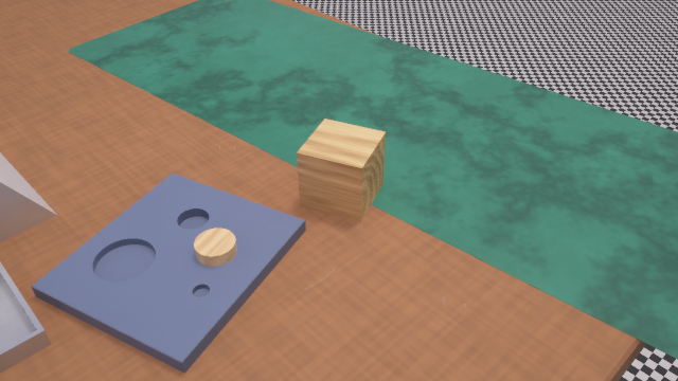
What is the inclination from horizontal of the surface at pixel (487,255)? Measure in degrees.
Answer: about 0°
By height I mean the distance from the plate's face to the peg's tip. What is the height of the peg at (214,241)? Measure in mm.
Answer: about 7 mm
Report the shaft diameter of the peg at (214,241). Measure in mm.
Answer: about 22 mm
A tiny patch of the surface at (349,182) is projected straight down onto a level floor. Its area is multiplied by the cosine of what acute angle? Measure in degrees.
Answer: about 90°
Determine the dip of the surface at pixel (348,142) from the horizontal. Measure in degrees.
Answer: about 0°
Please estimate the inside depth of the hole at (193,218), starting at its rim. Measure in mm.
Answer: about 6 mm
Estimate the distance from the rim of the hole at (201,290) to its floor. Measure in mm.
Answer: about 3 mm
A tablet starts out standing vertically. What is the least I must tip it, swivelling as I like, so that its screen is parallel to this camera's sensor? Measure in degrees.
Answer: about 39°
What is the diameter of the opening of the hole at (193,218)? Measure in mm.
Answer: about 18 mm
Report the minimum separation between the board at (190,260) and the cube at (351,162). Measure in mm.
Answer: about 17 mm
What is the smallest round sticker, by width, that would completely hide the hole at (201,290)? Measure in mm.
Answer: about 9 mm
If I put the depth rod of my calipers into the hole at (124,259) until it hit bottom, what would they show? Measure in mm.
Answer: about 5 mm
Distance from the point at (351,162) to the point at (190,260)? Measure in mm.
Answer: about 103 mm
